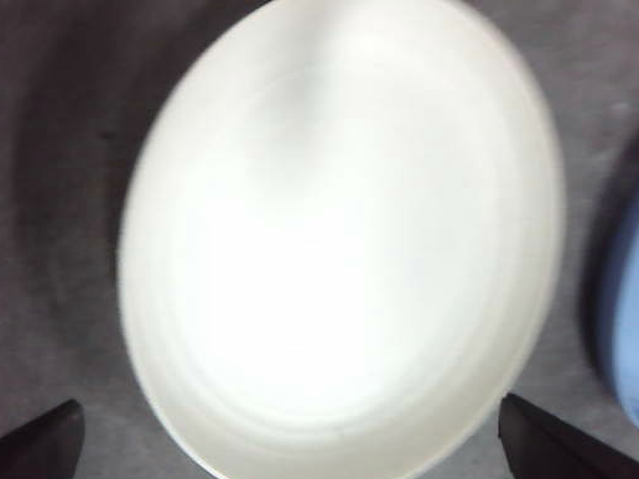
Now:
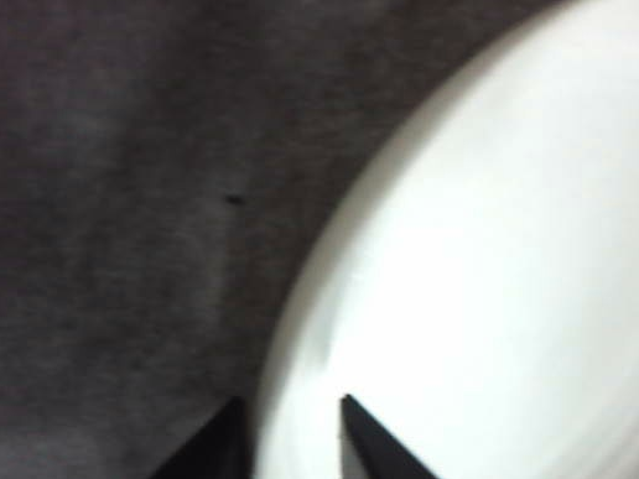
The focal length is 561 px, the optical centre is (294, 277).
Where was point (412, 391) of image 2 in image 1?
[258, 277]
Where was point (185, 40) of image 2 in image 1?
[63, 40]
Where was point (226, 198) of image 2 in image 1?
[100, 134]
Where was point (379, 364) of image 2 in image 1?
[225, 251]
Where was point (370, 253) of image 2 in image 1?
[202, 169]
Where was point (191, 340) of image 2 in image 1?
[88, 227]
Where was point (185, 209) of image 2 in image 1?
[74, 139]
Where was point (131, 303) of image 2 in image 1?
[46, 199]
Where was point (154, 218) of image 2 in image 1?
[55, 143]
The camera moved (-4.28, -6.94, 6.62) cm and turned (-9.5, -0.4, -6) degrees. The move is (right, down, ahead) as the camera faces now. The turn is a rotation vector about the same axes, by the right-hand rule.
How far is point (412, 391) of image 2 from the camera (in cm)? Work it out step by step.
Match in image 1: (258, 277)
Lens distortion: small
With the camera's turn undone = (258, 277) rotated by (9.5, 0.4, 6) degrees = (267, 180)
Shift in y = 180 - 391 = -211 px
Pixels from centre = 180 - 277 = -97 px
Depth = (focal length * move down - pixels from centre * move ahead) / shift = (561 * (-6.94) - (-97) * 6.62) / (-211) = (-3893.34 - (-642.14)) / (-211) = -3251.2 / (-211) = 15.4 cm
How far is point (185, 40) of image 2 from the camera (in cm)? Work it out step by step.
Match in image 1: (63, 40)
Lens distortion: small
With the camera's turn undone = (63, 40) rotated by (9.5, 0.4, 6) degrees = (79, -104)
Shift in y = -104 - 40 = -144 px
Pixels from centre = -104 - 277 = -381 px
Depth = (focal length * move down - pixels from centre * move ahead) / shift = (561 * (-6.94) - (-381) * 6.62) / (-144) = (-3893.34 - (-2522.22)) / (-144) = -1371.12 / (-144) = 9.5 cm
